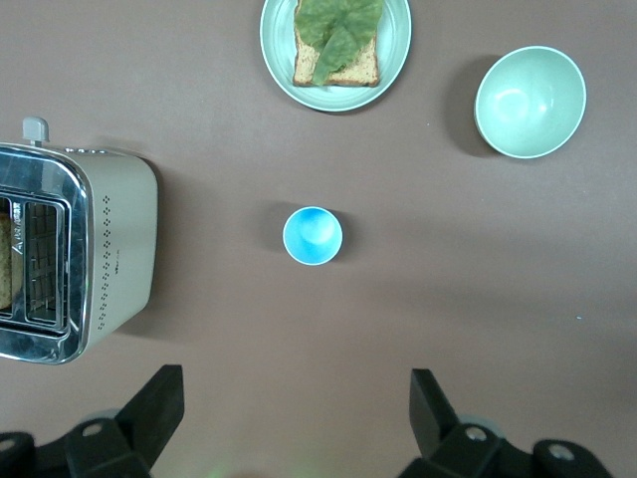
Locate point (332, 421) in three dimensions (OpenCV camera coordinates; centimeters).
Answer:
(1.9, 30.1, 64.9)

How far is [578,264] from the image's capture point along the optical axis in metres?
0.573

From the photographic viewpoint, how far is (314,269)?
59.6 centimetres

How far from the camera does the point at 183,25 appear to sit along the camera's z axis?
533 millimetres

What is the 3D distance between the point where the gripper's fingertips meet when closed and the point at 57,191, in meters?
0.378

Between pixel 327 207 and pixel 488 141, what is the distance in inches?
9.22

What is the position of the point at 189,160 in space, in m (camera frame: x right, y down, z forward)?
(-0.196, -0.122, 0.571)

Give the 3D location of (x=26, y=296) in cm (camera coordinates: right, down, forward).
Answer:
(-34.1, 6.1, 44.1)

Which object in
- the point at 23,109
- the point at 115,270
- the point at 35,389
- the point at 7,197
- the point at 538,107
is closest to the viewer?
the point at 7,197

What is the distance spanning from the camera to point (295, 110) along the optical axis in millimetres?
548

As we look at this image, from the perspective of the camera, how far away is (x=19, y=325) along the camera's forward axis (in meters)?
0.444

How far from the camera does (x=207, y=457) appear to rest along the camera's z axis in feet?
2.217

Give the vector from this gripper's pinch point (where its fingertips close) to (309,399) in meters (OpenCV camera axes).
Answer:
(-0.011, 0.199, 0.478)

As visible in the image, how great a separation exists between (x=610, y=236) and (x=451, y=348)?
28.5 centimetres

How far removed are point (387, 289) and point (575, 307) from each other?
0.290 m

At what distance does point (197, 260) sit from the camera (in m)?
0.602

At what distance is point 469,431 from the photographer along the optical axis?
10.6 centimetres

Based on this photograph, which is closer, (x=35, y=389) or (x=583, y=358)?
(x=583, y=358)

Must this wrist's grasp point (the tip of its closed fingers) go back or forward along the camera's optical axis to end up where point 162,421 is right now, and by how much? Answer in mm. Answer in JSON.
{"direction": "back", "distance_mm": 32}

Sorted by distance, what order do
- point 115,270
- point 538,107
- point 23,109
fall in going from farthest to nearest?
point 23,109 → point 538,107 → point 115,270

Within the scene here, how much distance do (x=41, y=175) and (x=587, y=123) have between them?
2.244 ft

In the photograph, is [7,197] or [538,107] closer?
[7,197]

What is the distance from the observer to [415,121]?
0.544 m

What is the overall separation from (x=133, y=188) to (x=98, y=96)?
0.177m

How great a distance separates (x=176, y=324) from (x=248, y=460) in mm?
276

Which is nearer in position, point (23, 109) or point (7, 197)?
point (7, 197)

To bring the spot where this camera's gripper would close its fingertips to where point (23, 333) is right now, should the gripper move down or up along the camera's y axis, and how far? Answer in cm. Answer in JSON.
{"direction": "down", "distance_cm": 4.2}
